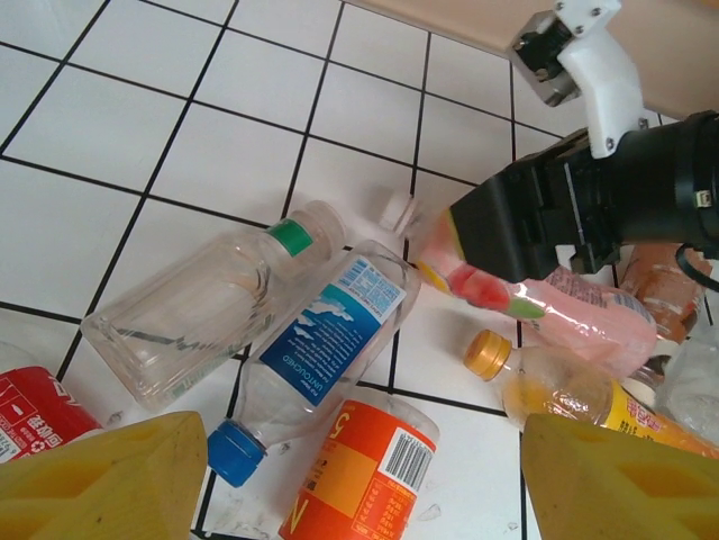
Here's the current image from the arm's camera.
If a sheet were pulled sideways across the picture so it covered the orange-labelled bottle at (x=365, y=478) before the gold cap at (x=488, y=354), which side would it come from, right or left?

Left

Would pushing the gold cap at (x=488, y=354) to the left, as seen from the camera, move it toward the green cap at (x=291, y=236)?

Yes

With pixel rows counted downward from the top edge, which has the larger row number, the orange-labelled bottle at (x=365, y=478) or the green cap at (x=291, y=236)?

The orange-labelled bottle

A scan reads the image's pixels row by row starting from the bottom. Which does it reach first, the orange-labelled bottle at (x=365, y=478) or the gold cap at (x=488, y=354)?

The orange-labelled bottle

